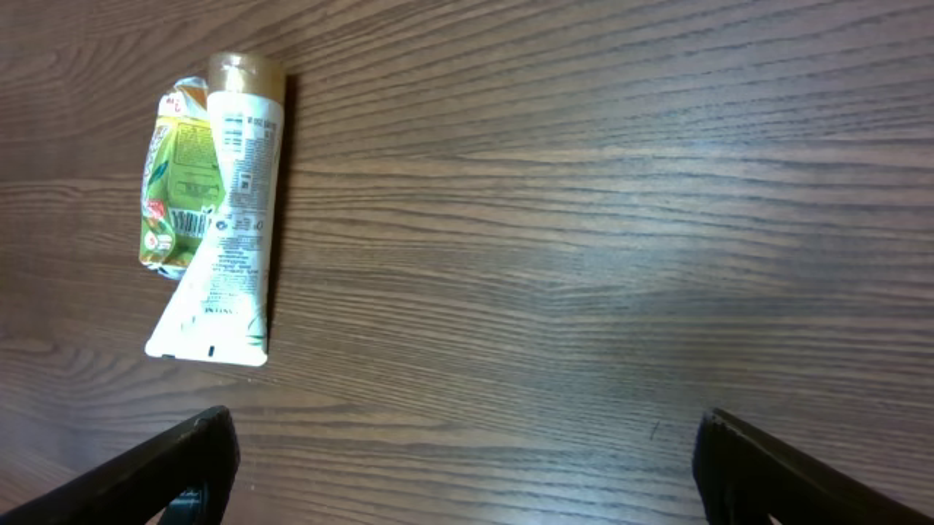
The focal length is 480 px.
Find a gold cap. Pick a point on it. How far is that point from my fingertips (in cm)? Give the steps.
Where the fingertips would meet: at (461, 433), depth ≈ 9.5 cm
Gold cap: at (241, 72), depth ≈ 29.7 cm
Forward = object depth - fingertip depth = 29.7 - 9.5 = 20.2 cm
Right of the fingertips ≈ -14.0 cm
Down from the fingertips ≈ -15.4 cm
Distance = sqrt(forward^2 + right^2 + down^2) = sqrt(20.2^2 + (-14.0)^2 + (-15.4)^2) = 29.0 cm
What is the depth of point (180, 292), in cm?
30.9
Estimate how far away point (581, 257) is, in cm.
25.7
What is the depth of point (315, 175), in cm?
32.8
